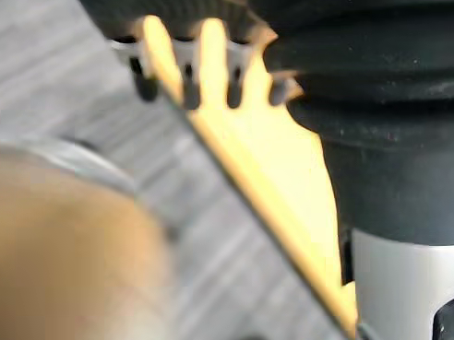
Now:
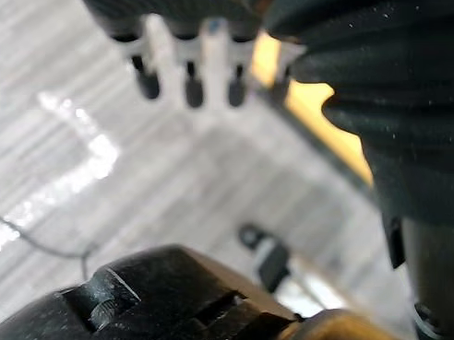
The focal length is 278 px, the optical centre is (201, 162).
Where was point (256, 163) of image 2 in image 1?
[41, 37]
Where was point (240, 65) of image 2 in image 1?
on the gripper
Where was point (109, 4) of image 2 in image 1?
on the gripper
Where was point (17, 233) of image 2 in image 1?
out of view
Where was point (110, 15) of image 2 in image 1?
on the gripper
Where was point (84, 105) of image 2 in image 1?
out of view
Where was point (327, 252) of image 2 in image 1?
[110, 143]
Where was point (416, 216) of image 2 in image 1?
on the gripper
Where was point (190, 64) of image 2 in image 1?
on the gripper
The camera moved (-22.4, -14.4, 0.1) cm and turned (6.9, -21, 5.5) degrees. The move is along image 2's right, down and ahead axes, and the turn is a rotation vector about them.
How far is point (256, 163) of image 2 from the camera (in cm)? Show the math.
Match in image 1: (41, 37)
Lens distortion: small
With the camera's turn undone = (41, 37) rotated by (-6.9, 21, -5.5) degrees = (153, 97)
Disparity in x = 153 − 256 = -103 px
Pixels from centre = 153 − 201 = -48 px
Depth = (focal length × move right − pixels from centre × move ahead) / disparity = (278 × (-22.4) − (-48) × 0.1) / (-103) = (-6227.2 − (-4.8)) / (-103) = -6222.4 / (-103) = 60.4 cm
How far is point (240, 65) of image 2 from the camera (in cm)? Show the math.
Match in image 1: it moves with the camera, so can't triangulate
Depth by eye ≈ 15.1 cm
